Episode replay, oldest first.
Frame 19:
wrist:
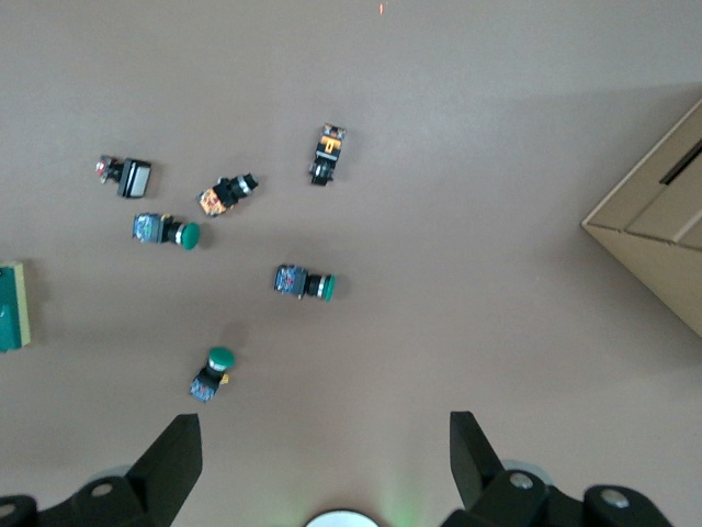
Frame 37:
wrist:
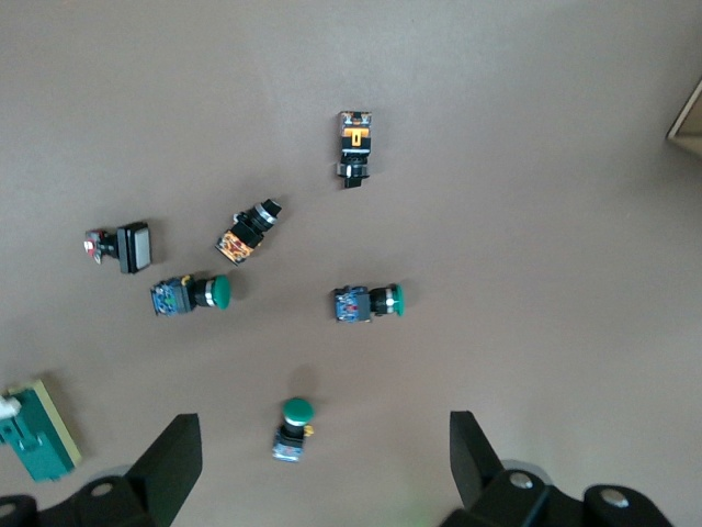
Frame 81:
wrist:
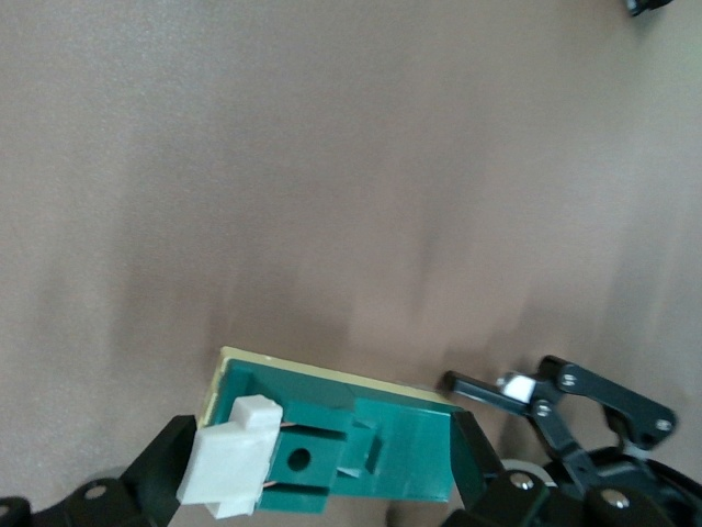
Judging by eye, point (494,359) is 24.2 centimeters from the camera.
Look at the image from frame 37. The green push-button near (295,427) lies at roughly 52.5 centimeters from the camera.
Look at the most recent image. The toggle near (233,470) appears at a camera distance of 12.8 centimeters.
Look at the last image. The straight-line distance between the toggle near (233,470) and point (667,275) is 30.6 centimeters.
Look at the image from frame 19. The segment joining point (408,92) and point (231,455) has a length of 59.6 centimeters.
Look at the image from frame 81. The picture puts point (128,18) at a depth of 15.6 centimeters.
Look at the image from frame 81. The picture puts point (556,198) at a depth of 24.5 centimeters.
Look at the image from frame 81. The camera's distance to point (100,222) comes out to 16.0 centimeters.
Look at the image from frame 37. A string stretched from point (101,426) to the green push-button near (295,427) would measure 24.8 centimeters.
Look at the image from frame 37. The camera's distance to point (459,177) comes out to 47.3 centimeters.
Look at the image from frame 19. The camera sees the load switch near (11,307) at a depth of 58.5 centimeters.
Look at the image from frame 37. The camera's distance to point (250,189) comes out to 45.9 centimeters.
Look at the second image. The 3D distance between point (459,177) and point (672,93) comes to 25.2 centimeters.
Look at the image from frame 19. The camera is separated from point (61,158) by 56.5 centimeters.
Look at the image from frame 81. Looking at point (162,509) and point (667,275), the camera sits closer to point (162,509).
